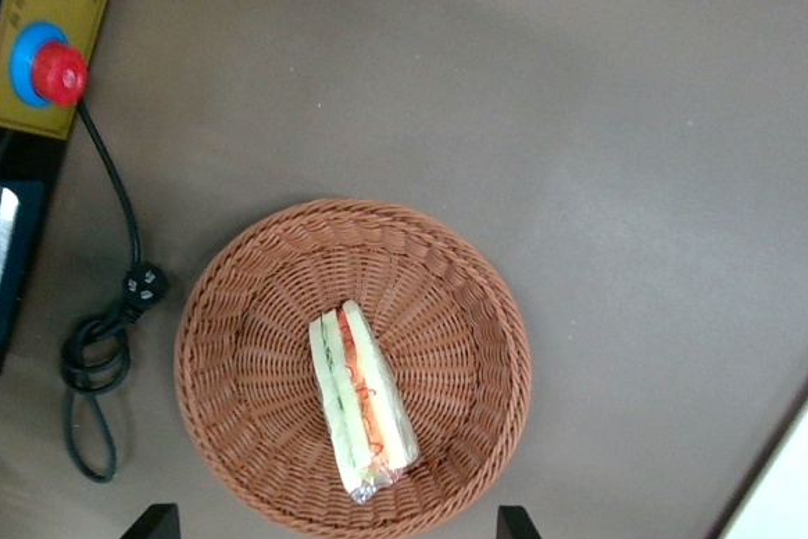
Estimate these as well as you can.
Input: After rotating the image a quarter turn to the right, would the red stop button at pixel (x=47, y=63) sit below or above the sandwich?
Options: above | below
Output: above
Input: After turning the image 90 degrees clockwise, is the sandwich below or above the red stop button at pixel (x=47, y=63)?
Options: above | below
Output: below
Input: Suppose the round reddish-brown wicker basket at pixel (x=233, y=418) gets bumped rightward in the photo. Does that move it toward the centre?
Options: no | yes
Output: yes
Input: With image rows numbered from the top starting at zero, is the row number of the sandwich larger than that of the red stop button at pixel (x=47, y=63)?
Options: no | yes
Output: yes
